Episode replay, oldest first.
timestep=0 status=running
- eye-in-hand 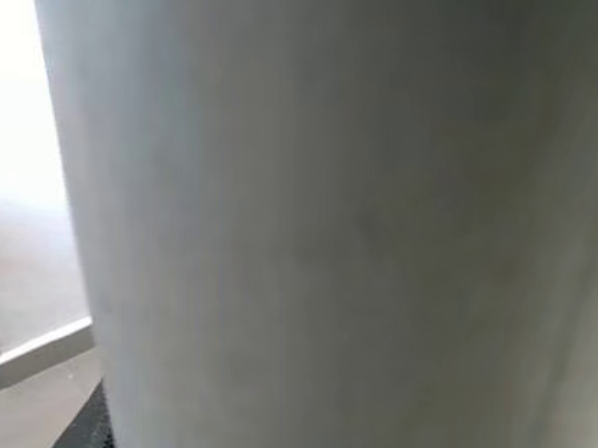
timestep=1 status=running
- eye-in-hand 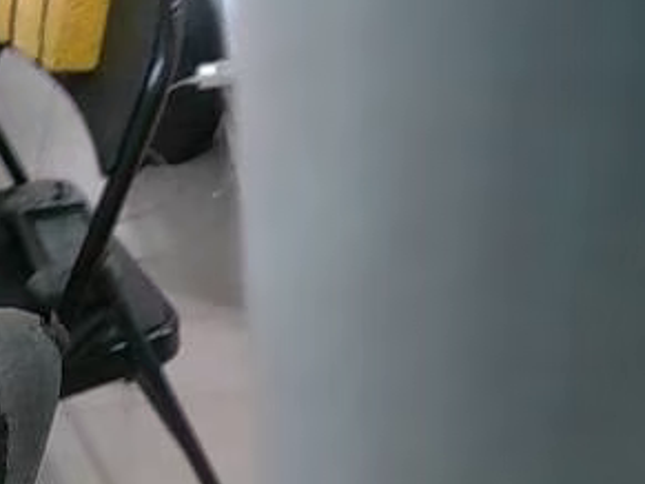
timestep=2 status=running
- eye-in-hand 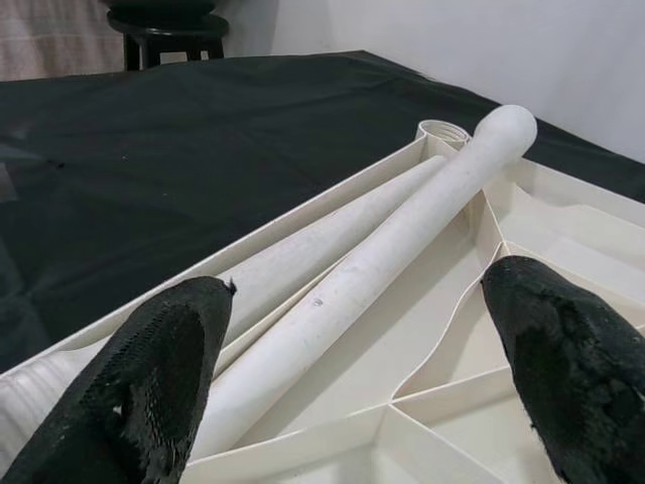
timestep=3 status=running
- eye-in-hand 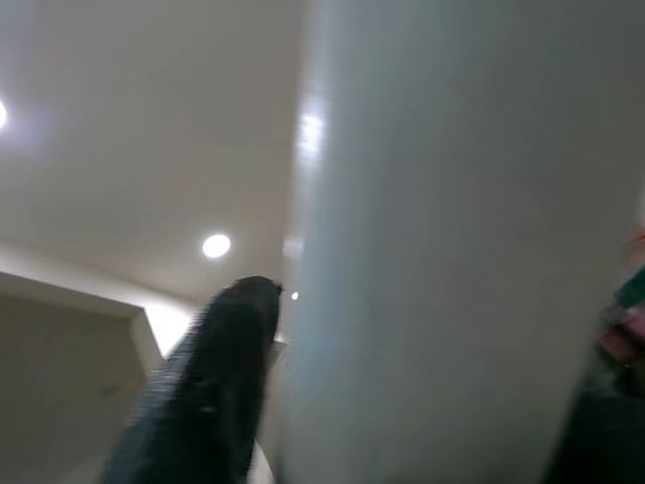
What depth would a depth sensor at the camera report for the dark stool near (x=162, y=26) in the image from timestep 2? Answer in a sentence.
Relative to the camera, the dark stool near (x=162, y=26) in the image from timestep 2 sits at a depth of 882 mm.

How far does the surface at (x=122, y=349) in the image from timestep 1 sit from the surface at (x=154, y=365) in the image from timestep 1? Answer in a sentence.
The direct distance between the surface at (x=154, y=365) in the image from timestep 1 and the surface at (x=122, y=349) in the image from timestep 1 works out to 34 mm.

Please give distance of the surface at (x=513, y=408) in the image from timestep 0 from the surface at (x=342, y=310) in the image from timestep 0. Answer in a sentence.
The surface at (x=513, y=408) in the image from timestep 0 and the surface at (x=342, y=310) in the image from timestep 0 are 19 mm apart.

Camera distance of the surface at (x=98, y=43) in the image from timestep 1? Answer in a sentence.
The camera depth at the surface at (x=98, y=43) in the image from timestep 1 is 784 mm.

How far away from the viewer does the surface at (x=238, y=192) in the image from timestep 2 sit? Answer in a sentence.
From where the picture was taken, the surface at (x=238, y=192) in the image from timestep 2 is about 371 mm away.

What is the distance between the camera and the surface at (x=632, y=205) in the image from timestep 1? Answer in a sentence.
Measured from the camera, the surface at (x=632, y=205) in the image from timestep 1 is 75 mm away.

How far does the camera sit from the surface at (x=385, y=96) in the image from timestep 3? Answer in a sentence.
The distance between the camera and the surface at (x=385, y=96) in the image from timestep 3 comes out to 49 mm.

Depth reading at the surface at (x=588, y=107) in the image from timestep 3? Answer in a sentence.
The estimated depth of the surface at (x=588, y=107) in the image from timestep 3 from the camera is 51 mm.

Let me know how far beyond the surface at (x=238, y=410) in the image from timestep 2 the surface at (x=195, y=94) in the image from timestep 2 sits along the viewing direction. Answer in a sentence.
The surface at (x=195, y=94) in the image from timestep 2 sits deeper in the scene than the surface at (x=238, y=410) in the image from timestep 2, by 350 mm.

